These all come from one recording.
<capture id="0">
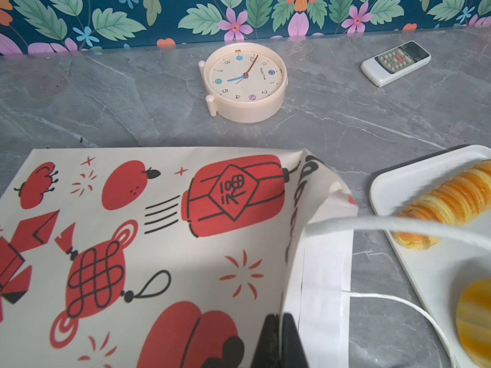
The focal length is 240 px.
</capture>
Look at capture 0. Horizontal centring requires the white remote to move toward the left.
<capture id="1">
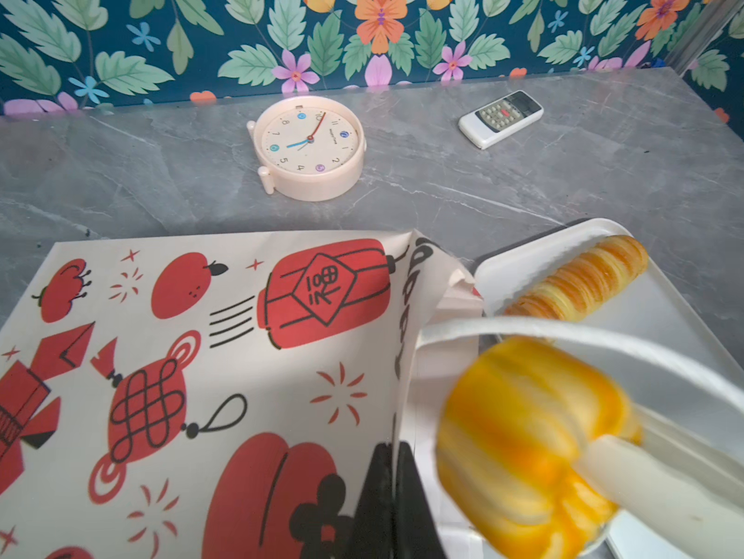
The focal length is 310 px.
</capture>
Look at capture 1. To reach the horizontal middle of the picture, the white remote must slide left.
